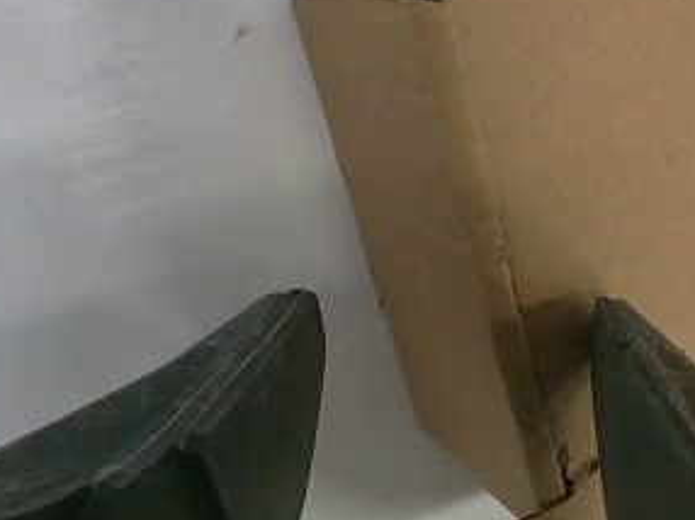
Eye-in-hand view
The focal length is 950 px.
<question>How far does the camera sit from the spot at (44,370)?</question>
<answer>164 mm</answer>
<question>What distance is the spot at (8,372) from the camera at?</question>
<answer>162 mm</answer>
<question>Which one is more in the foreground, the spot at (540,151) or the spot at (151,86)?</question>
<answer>the spot at (540,151)</answer>
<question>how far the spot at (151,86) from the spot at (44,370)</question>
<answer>50 mm</answer>
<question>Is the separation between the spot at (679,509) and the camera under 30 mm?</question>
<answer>nope</answer>
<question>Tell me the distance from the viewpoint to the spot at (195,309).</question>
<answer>171 mm</answer>
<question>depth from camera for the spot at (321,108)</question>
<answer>171 mm</answer>
